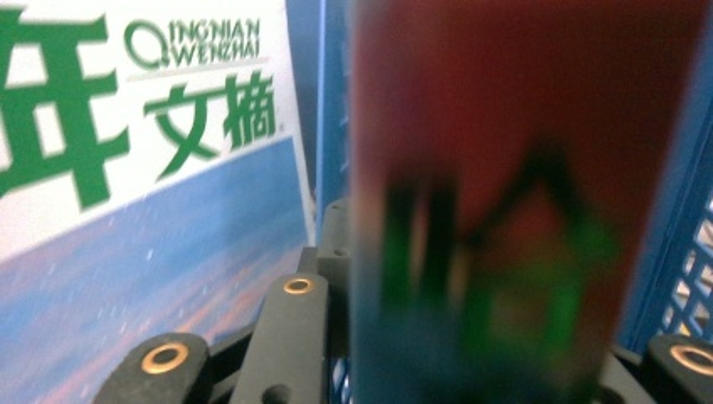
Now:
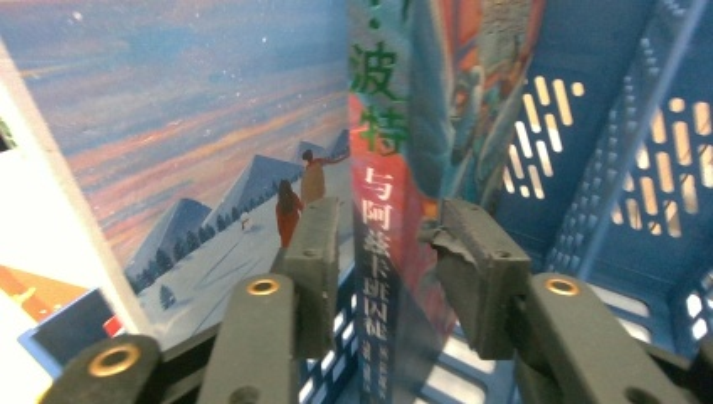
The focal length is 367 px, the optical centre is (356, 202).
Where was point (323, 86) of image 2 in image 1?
[231, 267]
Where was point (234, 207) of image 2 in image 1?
out of view
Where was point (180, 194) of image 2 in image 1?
out of view
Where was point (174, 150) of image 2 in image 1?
out of view
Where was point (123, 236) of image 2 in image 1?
out of view
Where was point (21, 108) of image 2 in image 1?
out of view
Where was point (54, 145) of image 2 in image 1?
out of view
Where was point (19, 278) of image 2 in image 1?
out of view
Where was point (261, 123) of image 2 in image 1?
hidden
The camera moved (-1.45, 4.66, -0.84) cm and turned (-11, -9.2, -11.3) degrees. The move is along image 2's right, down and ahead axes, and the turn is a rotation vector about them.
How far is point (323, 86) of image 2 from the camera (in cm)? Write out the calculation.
Match in image 1: (231, 267)
Lens distortion: small
Corrected for the turn = (231, 267) rotated by (11, 9.2, 11.3) degrees = (292, 176)
Disparity in y = 176 − 86 = 90 px
Pixels from centre = 176 − 202 = -26 px
Depth = (focal length × move down − pixels from centre × move ahead) ÷ disparity = (367 × 4.66 − (-26) × (-0.84)) ÷ 90 = (1710.22 − 21.84) ÷ 90 = 1688.38 ÷ 90 = 18.8 cm
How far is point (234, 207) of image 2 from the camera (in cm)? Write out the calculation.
Match in image 1: out of view, so can't triangulate
Depth ≈ 16.3 cm
